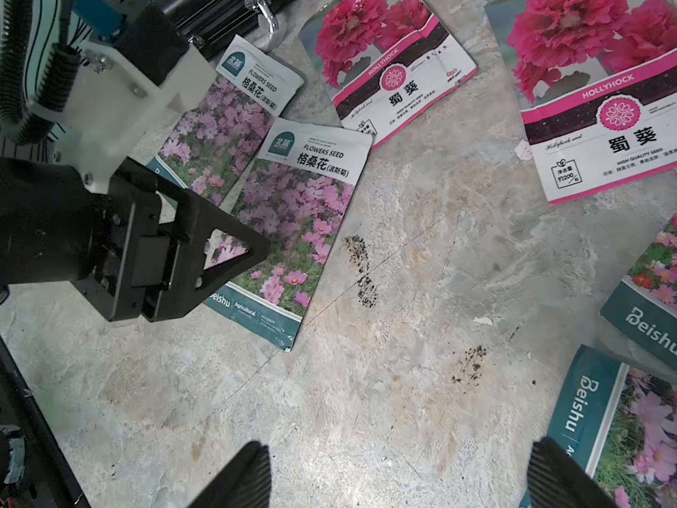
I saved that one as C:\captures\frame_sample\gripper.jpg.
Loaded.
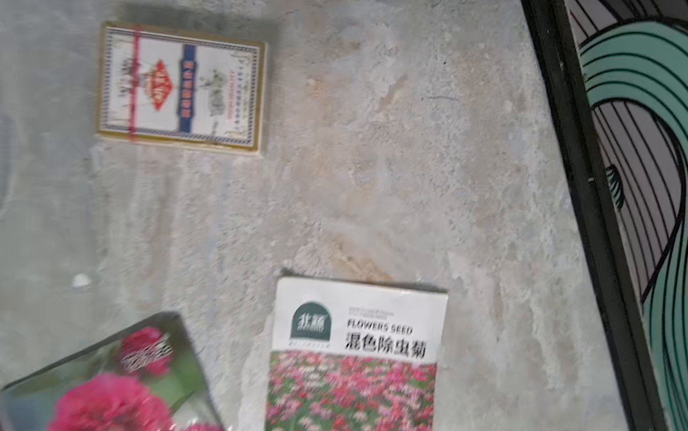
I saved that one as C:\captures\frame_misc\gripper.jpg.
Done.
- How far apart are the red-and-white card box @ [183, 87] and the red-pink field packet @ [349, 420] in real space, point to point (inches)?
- approx 8.6 inches
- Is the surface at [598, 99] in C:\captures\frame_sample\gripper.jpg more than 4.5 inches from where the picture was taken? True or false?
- true
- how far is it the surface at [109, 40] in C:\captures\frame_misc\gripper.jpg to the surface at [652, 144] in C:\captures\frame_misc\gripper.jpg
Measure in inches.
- They're about 13.0 inches apart.
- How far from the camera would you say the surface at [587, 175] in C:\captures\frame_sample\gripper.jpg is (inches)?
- The depth is 8.2 inches.
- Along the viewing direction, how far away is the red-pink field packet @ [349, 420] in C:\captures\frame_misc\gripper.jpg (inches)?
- It's about 9.7 inches away.
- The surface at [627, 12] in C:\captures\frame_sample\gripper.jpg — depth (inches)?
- Around 8.8 inches.
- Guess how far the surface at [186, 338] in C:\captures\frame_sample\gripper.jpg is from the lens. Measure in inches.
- 13.4 inches, roughly.
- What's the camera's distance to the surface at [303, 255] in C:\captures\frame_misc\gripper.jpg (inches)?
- Looks like 9.7 inches.
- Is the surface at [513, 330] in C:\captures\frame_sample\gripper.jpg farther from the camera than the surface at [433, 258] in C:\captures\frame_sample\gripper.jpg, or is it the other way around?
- Looks like the surface at [433, 258] in C:\captures\frame_sample\gripper.jpg.
